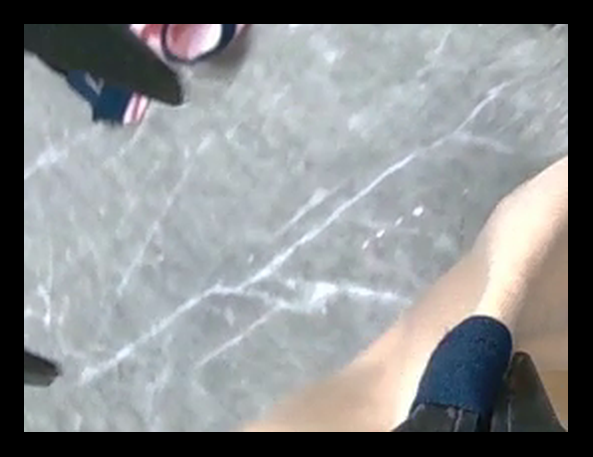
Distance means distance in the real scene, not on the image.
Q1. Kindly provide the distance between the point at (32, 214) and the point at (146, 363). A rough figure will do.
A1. That's roughly 0.14 metres.

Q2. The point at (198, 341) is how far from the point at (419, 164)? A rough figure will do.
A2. roughly 0.15 metres

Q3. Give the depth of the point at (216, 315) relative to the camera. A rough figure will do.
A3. Approximately 0.43 metres.

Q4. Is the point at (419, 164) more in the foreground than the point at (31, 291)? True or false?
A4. true

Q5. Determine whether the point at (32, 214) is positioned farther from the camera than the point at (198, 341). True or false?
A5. true

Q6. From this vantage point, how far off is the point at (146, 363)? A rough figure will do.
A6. Roughly 0.46 metres from the viewpoint.

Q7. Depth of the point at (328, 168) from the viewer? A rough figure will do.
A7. About 0.40 metres from the camera.

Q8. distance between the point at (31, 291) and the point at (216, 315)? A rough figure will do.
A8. It's about 0.15 metres.

